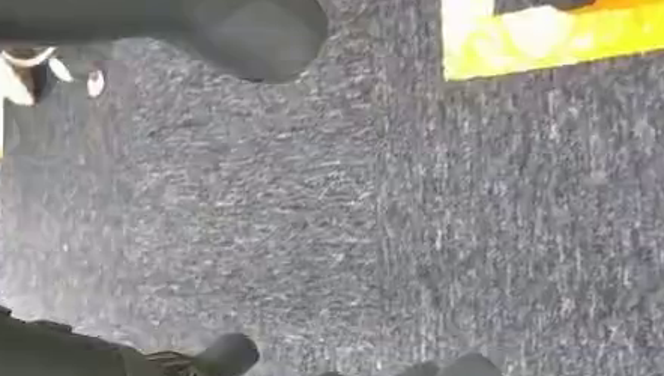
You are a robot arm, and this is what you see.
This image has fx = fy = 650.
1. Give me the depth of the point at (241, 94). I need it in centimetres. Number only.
93.2
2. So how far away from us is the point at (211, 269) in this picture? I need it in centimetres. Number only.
97.0
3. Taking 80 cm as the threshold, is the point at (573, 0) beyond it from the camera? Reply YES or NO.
NO
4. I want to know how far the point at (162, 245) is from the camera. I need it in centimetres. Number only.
103.7
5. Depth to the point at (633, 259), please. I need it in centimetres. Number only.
61.8
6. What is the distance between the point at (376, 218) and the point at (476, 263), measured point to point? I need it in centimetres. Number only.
14.0
